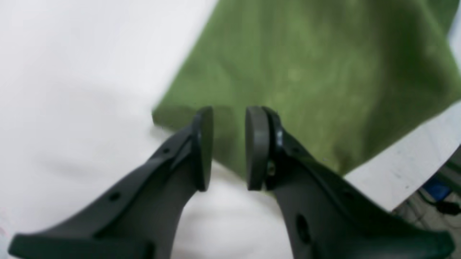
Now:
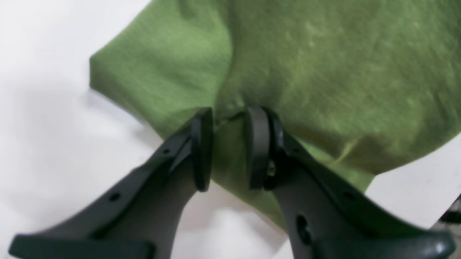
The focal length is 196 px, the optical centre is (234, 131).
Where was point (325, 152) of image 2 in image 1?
hidden
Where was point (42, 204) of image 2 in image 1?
hidden
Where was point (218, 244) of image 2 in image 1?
[217, 230]
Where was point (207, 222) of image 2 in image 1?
[207, 216]
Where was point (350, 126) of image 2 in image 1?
hidden
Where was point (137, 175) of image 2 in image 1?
on the gripper
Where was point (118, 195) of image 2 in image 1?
on the gripper
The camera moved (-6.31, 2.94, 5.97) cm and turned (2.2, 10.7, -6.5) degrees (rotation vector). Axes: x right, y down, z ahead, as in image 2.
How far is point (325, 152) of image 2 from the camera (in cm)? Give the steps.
Match in image 1: hidden, so can't triangulate
Depth ~ 13.0 cm
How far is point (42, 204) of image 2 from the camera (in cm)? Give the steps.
Match in image 1: hidden, so can't triangulate
Depth ~ 15.5 cm
